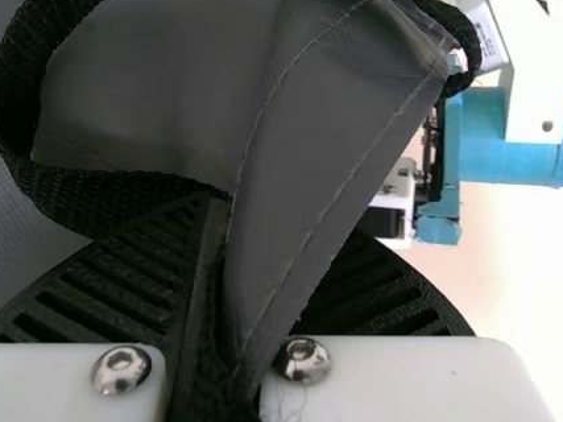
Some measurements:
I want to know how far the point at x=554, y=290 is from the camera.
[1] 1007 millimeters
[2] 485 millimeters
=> [2]
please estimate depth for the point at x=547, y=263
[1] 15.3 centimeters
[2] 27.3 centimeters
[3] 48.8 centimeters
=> [3]
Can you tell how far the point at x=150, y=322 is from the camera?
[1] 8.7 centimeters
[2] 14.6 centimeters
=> [1]
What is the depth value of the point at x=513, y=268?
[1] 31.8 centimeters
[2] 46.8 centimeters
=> [2]
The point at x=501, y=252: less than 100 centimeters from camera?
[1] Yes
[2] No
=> [1]
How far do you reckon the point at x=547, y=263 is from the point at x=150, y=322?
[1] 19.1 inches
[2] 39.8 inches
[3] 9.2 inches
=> [1]
